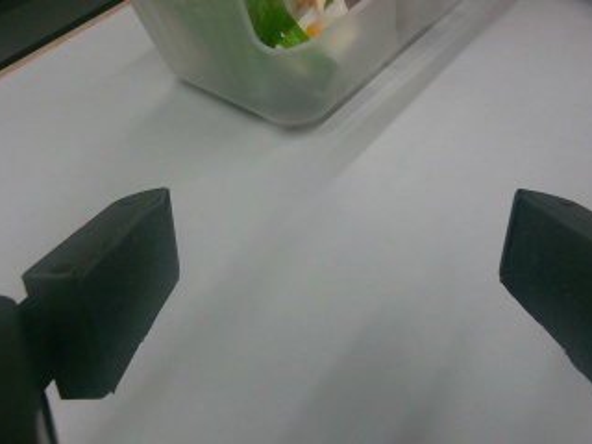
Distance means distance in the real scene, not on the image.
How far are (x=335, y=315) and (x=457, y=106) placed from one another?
134mm

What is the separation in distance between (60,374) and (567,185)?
189 millimetres

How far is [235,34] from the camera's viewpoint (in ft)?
0.590

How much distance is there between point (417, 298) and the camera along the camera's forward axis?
0.488 ft

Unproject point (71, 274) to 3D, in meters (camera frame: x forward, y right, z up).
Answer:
(0.067, -0.037, -0.009)

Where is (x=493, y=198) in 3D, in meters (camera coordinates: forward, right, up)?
(0.170, 0.085, 0.010)

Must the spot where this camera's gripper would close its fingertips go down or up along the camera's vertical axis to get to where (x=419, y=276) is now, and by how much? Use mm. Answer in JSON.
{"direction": "down", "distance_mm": 26}

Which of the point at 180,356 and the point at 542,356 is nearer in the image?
the point at 542,356

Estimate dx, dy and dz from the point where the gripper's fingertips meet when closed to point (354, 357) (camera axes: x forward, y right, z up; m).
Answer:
(0.032, 0.011, -0.052)

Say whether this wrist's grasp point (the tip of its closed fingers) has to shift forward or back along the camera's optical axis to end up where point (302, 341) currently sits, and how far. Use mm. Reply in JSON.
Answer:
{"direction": "forward", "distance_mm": 40}

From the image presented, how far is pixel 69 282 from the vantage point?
0.066 meters

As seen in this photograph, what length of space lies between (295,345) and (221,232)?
6.7cm

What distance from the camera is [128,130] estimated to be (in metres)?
0.253

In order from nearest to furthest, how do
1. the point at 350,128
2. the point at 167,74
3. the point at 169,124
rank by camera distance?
the point at 350,128
the point at 169,124
the point at 167,74

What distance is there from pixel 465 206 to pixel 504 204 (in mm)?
16

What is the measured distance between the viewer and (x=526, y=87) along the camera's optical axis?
21.0 cm

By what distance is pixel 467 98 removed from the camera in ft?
0.696

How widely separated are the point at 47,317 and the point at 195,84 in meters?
0.213

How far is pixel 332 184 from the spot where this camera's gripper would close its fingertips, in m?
0.087

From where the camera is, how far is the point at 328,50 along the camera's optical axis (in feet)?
0.618

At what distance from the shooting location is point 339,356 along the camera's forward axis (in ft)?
0.463

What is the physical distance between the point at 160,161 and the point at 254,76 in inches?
2.91

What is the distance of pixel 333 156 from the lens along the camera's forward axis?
0.204m

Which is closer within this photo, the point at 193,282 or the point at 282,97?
the point at 193,282

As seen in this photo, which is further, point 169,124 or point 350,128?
point 169,124

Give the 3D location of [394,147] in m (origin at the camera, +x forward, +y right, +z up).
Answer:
(0.200, 0.050, 0.038)

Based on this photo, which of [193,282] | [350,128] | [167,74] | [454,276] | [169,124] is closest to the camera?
[454,276]
